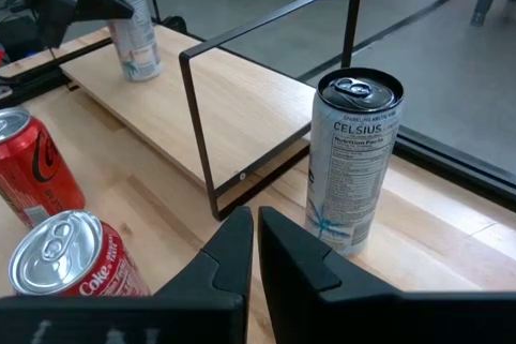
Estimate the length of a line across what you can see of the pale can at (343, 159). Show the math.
Real span ~ 5.2 cm
Edges: (309, 155), (386, 166)
Span in the image = sqrt((386 - 309)**2 + (166 - 155)**2) = 78 px
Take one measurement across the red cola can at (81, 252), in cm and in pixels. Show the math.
Real span ~ 6.3 cm
Edges: (14, 252), (126, 253)
Span in the image = sqrt((126 - 14)**2 + (253 - 252)**2) = 112 px
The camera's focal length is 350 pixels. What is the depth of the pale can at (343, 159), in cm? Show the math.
Distance = focal length * real span / span in the image = 350 * 5.2 / 78 = 23.3 cm
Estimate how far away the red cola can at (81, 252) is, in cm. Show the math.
Distance = focal length * real span / span in the image = 350 * 6.3 / 112 = 19.7 cm
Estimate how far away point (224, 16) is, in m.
3.016
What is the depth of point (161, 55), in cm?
55.3
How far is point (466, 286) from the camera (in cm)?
27.7
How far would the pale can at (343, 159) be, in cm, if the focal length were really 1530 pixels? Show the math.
Distance = focal length * real span / span in the image = 1530 * 5.2 / 78 = 102.0 cm
